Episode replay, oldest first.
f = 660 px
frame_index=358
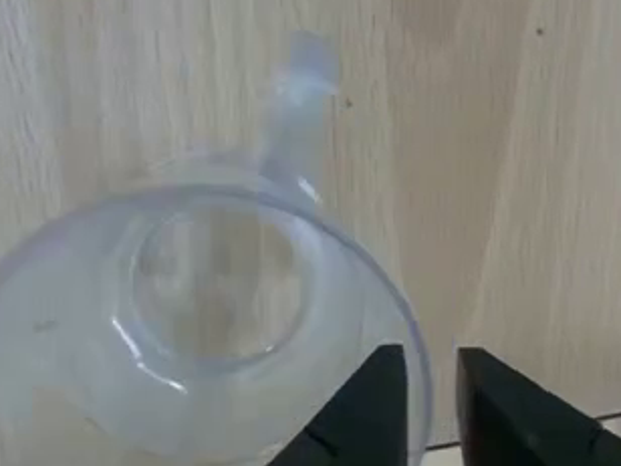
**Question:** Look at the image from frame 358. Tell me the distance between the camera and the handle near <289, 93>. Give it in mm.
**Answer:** The handle near <289, 93> sits 172 mm from the camera.

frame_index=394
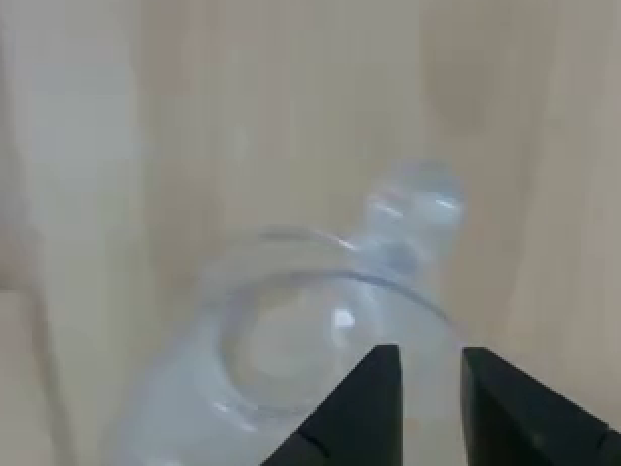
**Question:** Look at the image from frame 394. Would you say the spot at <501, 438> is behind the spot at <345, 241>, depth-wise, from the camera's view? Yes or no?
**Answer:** no

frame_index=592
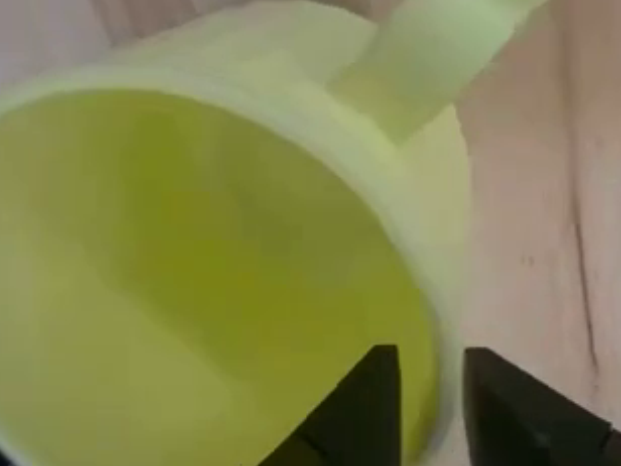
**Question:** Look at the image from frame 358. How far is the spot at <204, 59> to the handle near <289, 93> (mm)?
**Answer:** distance from the spot at <204, 59> to the handle near <289, 93> is roughly 22 mm

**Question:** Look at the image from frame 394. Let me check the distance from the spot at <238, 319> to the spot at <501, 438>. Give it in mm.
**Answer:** distance from the spot at <238, 319> to the spot at <501, 438> is roughly 126 mm

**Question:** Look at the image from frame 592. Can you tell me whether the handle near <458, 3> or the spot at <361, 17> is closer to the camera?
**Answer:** The nearer to the camera, of the handle near <458, 3> and the spot at <361, 17>, is the handle near <458, 3>.

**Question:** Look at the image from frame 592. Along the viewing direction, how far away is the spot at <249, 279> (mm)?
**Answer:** The range from the camera to the spot at <249, 279> is 166 mm.

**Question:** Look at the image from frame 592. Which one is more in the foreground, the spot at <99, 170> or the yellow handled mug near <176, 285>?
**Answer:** Between the yellow handled mug near <176, 285> and the spot at <99, 170>, the nearer to the camera turns out to be the spot at <99, 170>.

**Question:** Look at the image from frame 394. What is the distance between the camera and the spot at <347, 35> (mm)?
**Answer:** The spot at <347, 35> sits 193 mm from the camera.

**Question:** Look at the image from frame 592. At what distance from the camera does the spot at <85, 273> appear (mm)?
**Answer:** Along the camera's viewing axis, the spot at <85, 273> is 139 mm out.

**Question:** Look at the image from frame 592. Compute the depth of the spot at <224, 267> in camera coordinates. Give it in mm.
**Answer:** Looking through the camera, the spot at <224, 267> is about 165 mm away.

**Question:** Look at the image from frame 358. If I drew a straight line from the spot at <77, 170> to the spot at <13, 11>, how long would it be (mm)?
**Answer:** A straight line from the spot at <77, 170> to the spot at <13, 11> would be 39 mm long.

